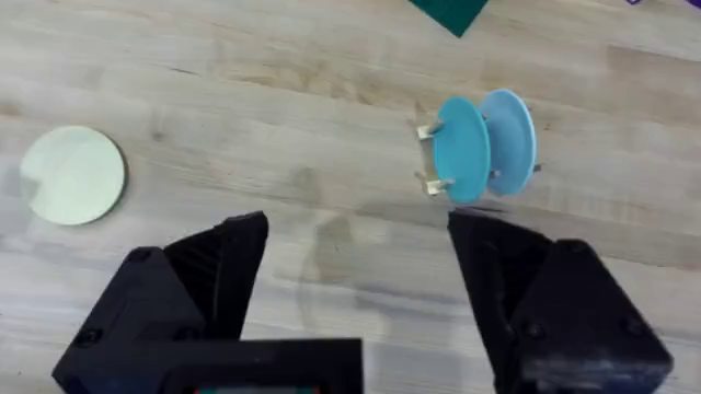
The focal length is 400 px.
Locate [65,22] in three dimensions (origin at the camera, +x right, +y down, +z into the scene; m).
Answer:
(-0.349, -0.204, 0.481)

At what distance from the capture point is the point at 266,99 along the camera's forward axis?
1.601ft

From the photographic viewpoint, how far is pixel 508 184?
1.418ft

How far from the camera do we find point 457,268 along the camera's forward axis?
487mm

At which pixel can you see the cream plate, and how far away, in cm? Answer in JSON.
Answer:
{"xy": [72, 174], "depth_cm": 46.8}

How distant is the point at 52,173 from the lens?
1.532 feet

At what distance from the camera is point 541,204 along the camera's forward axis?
0.500 m

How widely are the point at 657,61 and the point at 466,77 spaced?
0.844 ft

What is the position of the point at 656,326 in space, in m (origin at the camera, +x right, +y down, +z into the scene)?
(0.375, 0.169, 0.498)

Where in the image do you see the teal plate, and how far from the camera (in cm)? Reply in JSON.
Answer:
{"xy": [462, 150], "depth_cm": 42.7}

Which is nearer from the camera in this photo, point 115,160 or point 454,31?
point 115,160

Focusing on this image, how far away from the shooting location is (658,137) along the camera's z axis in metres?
0.515

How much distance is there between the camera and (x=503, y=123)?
43.1 cm

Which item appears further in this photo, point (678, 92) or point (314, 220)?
point (678, 92)

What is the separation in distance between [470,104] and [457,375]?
12.51 inches

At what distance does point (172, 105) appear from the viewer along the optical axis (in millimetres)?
481

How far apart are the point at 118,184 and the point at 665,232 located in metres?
0.673

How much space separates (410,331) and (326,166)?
221mm

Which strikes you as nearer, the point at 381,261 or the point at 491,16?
the point at 381,261
